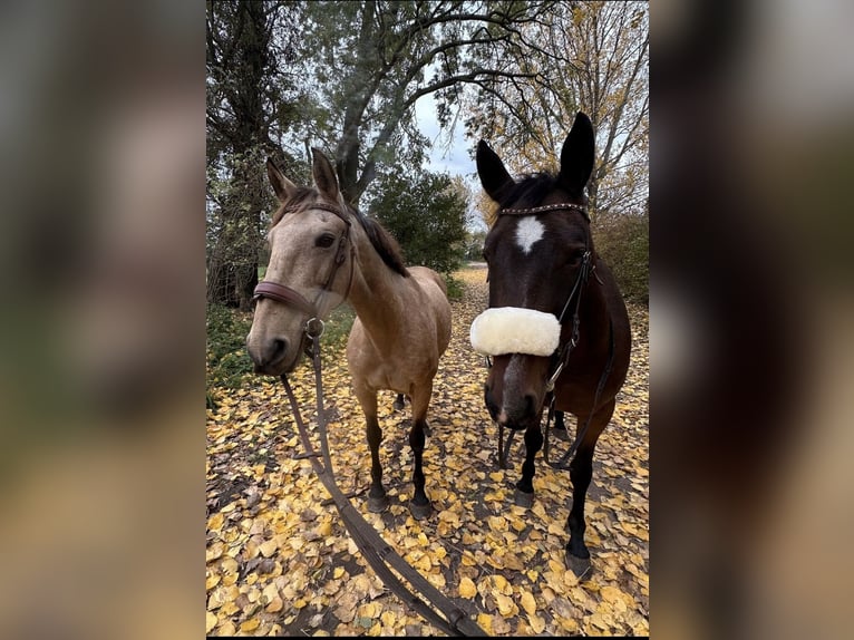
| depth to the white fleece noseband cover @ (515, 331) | 110.2 centimeters |
